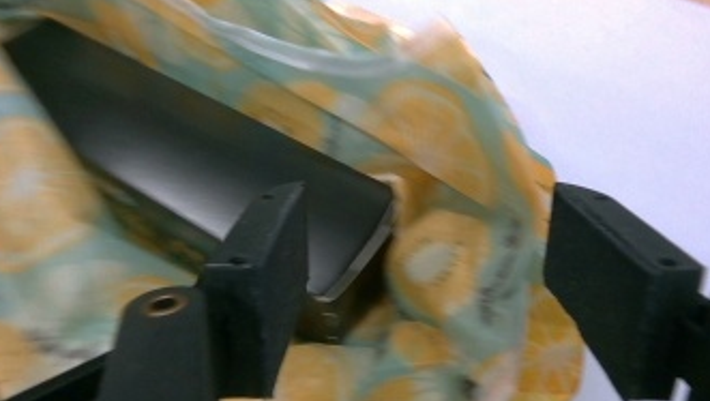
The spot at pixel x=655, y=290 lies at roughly 6.6 cm from the camera.
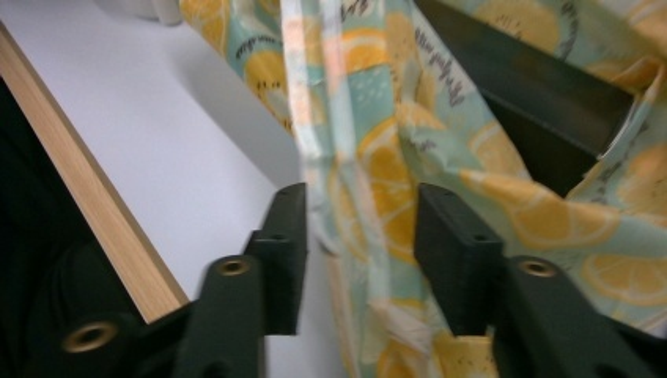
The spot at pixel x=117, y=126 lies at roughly 18.7 cm from the camera.
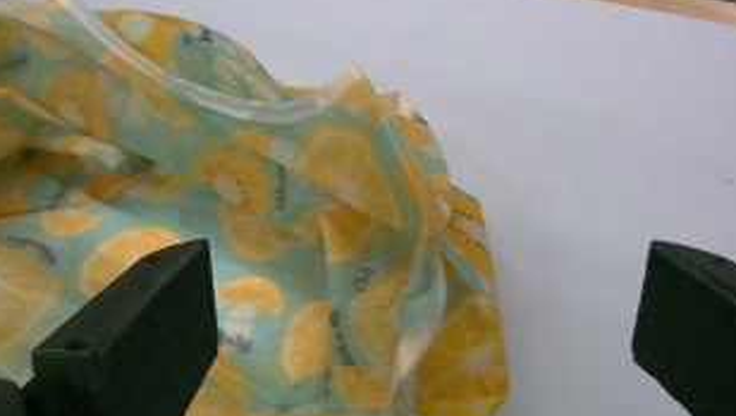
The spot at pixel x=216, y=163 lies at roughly 23.8 cm from the camera.
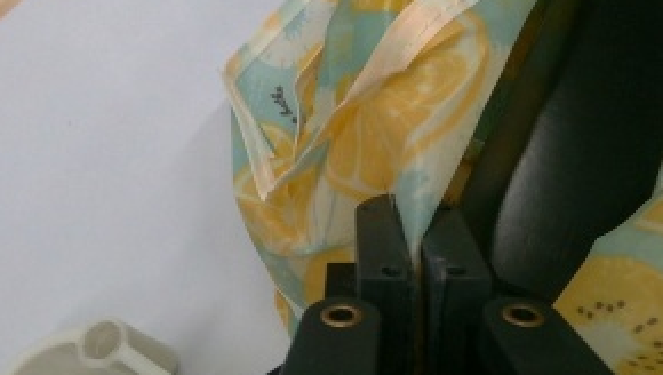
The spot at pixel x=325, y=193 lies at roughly 12.9 cm from the camera.
